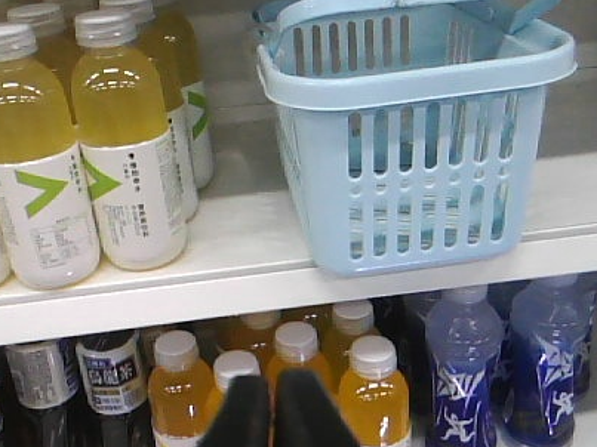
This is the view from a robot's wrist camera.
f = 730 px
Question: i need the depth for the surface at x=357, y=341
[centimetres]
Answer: 65 centimetres

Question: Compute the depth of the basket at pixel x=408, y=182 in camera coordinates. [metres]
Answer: 0.49 metres

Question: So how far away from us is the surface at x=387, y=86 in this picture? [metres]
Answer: 0.43 metres

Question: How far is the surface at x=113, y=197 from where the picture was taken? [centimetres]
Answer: 51 centimetres

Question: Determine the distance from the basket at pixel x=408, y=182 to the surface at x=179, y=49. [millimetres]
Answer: 245 millimetres

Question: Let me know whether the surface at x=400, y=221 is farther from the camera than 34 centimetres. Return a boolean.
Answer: True

